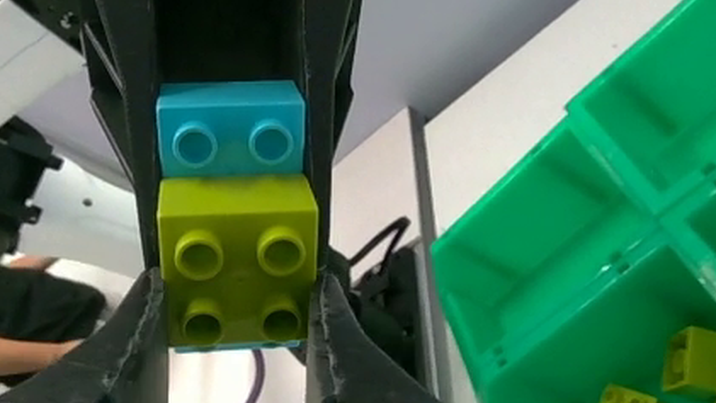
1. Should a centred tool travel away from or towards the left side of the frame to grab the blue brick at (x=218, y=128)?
towards
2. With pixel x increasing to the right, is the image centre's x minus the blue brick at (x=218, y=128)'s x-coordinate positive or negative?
positive
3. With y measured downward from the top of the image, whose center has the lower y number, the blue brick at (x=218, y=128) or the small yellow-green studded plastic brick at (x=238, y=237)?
the blue brick
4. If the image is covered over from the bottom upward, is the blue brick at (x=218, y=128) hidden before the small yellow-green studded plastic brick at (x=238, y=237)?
no
